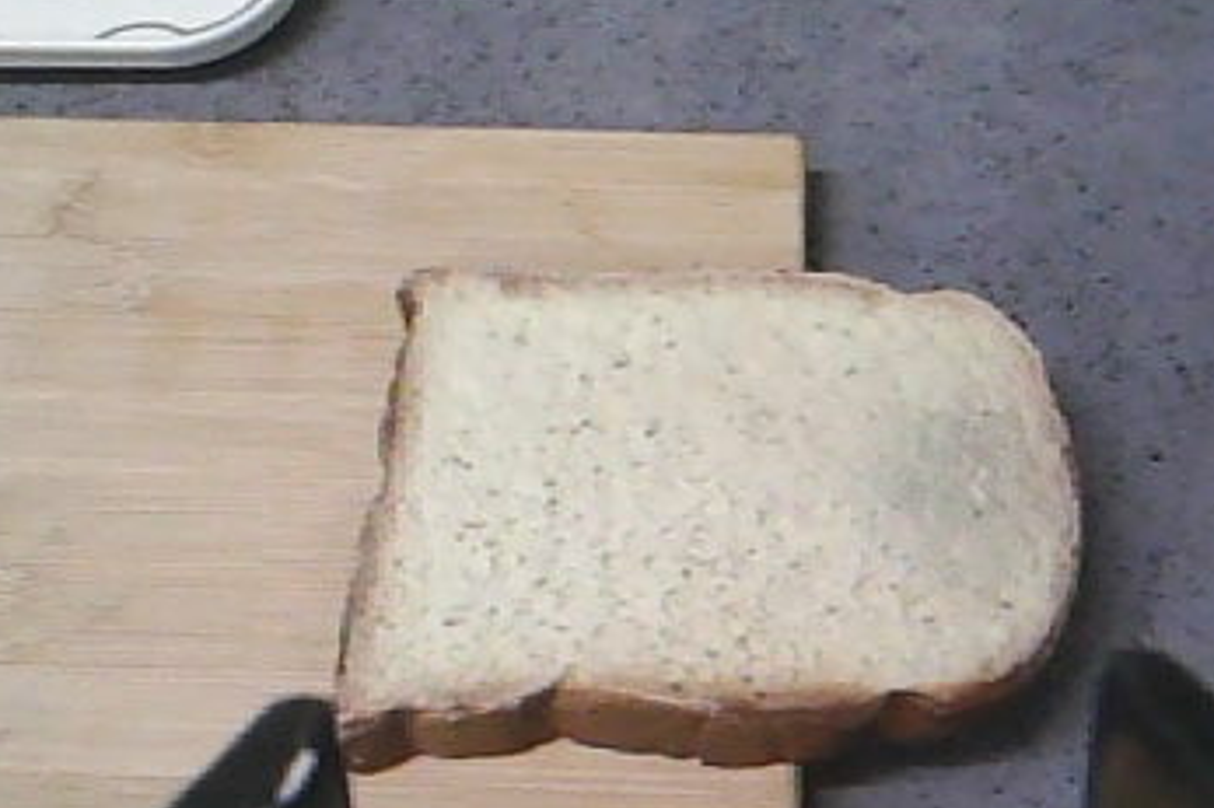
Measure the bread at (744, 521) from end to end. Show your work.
True span ~ 13.7 cm
Endpoints: (369, 521), (1079, 521)
Apparent span = 1079 - 369 = 710 px
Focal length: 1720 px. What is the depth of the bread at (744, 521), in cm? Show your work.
Depth = focal length * true span / apparent span = 1720 * 13.7 / 710 = 33.2 cm
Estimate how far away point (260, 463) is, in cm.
36.3
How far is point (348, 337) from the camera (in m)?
0.385
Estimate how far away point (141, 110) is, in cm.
45.7
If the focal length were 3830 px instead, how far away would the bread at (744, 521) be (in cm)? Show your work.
Depth = focal length * true span / apparent span = 3830 * 13.7 / 710 = 73.9 cm
